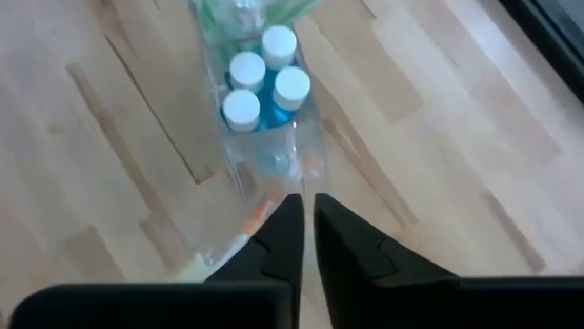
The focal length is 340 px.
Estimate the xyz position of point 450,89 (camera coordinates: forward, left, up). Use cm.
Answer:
(33.5, -15.5, 7.3)

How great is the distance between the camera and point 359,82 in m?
0.325

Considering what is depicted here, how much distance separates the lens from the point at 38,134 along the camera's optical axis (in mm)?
282

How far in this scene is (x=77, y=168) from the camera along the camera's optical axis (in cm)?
28.1

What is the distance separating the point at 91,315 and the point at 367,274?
4.6 cm

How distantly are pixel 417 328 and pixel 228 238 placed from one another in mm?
252

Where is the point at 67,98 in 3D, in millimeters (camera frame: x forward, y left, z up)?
(290, 196, 57)

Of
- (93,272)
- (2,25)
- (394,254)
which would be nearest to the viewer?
(394,254)

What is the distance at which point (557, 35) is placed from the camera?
0.342 meters

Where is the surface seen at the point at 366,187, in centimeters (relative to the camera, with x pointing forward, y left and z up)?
(30.8, -6.6, -2.0)

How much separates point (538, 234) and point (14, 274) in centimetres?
44.7

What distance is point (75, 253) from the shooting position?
0.886 feet

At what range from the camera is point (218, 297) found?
0.035 meters

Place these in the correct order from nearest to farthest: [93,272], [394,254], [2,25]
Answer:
[394,254] < [93,272] < [2,25]

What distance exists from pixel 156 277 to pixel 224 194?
0.281 ft

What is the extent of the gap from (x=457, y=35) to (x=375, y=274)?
13.99 inches

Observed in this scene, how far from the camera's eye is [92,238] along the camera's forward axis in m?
0.273

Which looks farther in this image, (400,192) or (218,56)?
(400,192)

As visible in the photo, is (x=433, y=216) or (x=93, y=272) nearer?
(x=93, y=272)

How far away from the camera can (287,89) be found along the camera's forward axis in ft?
0.700

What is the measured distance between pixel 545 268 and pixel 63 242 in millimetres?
415

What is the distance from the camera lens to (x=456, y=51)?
13.51 inches
